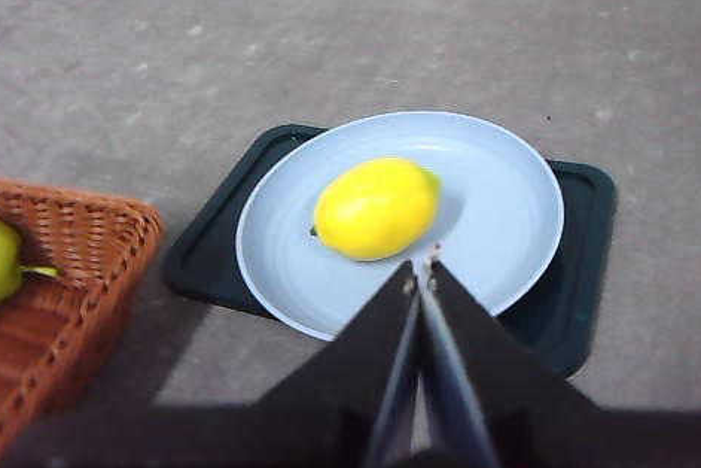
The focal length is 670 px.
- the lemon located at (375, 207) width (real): 0.07 m
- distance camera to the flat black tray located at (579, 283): 0.39 m
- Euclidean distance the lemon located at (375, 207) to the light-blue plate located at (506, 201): 0.10 m
